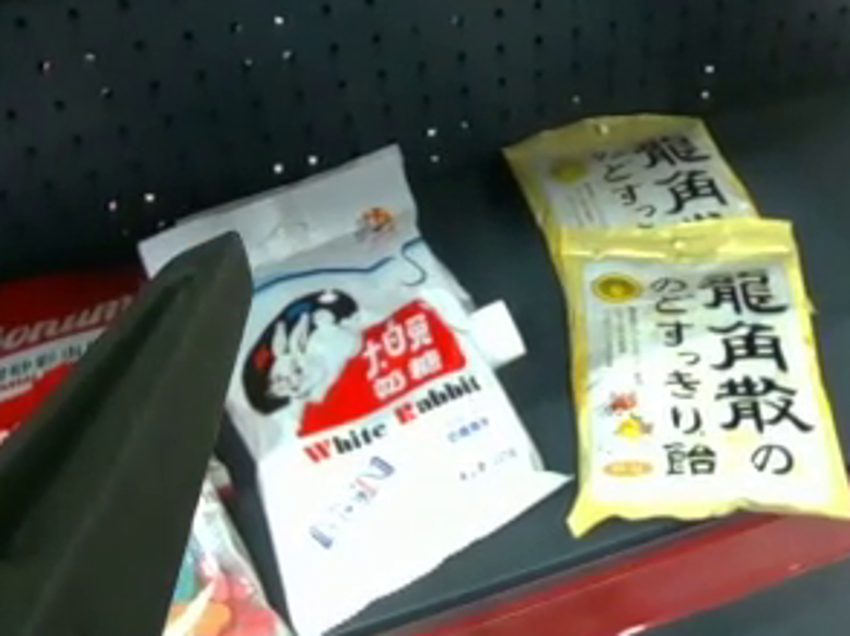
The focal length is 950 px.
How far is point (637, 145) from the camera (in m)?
0.59
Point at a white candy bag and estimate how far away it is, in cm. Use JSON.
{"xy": [368, 409], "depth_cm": 43.7}
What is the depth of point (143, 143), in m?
0.51
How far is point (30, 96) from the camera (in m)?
0.47
